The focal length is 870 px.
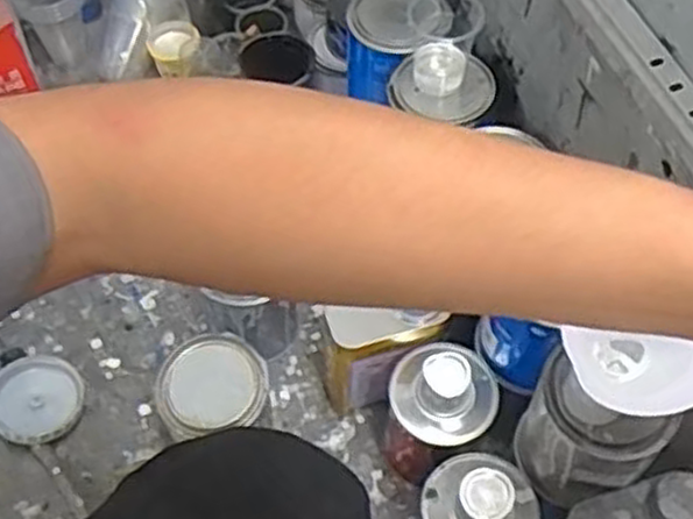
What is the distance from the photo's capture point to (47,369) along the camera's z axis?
0.976 m

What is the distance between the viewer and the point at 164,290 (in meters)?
1.041

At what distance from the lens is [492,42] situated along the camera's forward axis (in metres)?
0.886

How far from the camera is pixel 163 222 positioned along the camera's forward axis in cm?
28.9

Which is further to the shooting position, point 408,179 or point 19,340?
point 19,340

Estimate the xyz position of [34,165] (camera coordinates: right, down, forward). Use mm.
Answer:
(-100, -30, 281)

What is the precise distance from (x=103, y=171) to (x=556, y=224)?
145 mm

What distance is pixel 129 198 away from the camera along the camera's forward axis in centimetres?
28.3

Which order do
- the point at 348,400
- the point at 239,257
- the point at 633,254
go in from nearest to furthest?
the point at 633,254 → the point at 239,257 → the point at 348,400

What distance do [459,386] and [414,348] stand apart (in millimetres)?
77

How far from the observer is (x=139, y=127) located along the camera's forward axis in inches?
11.02

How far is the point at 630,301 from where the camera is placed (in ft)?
0.919

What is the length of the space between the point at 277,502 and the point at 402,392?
23.8 centimetres

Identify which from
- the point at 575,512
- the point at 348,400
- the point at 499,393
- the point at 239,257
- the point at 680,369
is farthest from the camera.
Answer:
the point at 348,400

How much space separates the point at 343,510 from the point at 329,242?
1.346ft

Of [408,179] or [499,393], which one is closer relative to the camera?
[408,179]

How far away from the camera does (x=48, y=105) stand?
0.297 meters

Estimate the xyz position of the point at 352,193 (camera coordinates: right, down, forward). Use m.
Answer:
(0.002, -0.021, 0.281)

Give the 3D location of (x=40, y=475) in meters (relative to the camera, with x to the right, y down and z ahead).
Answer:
(-0.321, 0.226, 0.913)

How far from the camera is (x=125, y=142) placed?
0.916ft

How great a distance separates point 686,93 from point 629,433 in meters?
0.255

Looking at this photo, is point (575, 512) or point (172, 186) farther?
point (575, 512)

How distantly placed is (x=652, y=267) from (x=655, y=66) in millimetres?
391
